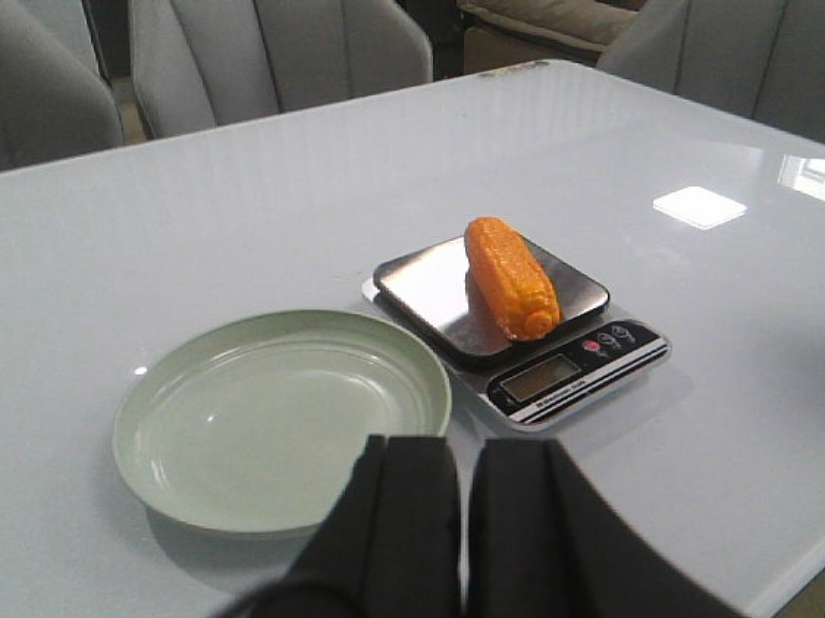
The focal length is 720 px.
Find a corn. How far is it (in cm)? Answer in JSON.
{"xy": [515, 286], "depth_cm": 45.9}
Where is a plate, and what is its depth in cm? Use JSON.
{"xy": [241, 433], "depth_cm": 44.2}
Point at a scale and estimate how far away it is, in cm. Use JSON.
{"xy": [535, 382], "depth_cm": 46.3}
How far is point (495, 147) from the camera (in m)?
0.861
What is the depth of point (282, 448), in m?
0.433
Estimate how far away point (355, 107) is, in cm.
96.4
